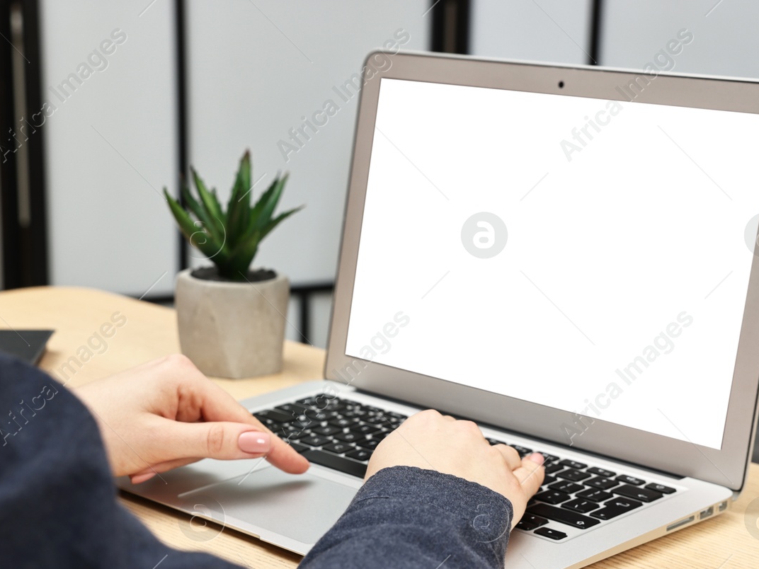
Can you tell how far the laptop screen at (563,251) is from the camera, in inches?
From the lens, the laptop screen at (563,251) is about 34.0 inches away.
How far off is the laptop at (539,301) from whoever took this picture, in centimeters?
The laptop at (539,301) lies at roughly 87.6 centimeters from the camera.
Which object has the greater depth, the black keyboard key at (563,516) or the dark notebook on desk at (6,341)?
Depth comparison of the black keyboard key at (563,516) and the dark notebook on desk at (6,341): the farther is the dark notebook on desk.
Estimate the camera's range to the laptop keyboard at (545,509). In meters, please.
Seen from the camera, the laptop keyboard at (545,509) lies at a depth of 0.766 meters.
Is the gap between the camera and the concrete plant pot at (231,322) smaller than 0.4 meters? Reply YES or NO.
NO
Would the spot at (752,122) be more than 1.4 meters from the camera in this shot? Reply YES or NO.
NO
